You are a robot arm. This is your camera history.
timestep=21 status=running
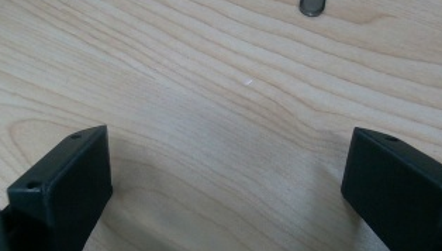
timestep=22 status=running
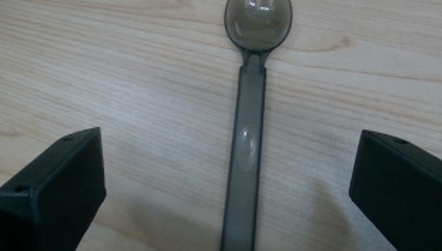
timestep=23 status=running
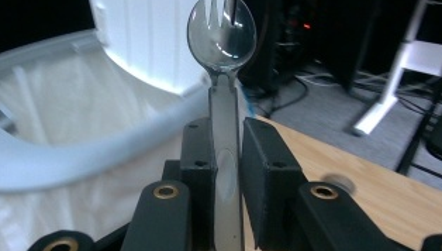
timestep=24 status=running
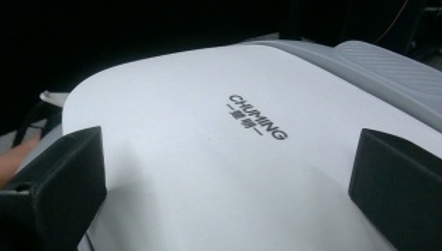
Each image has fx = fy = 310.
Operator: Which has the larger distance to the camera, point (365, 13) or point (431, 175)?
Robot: Point (365, 13)
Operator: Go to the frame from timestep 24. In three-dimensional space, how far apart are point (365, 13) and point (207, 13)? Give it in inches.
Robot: 28.6 in
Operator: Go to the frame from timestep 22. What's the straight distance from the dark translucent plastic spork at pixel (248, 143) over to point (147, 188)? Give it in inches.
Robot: 1.7 in
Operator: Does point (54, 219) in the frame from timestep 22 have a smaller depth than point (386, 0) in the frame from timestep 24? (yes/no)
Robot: Yes
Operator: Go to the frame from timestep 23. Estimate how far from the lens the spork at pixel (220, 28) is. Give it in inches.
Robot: 5.0 in
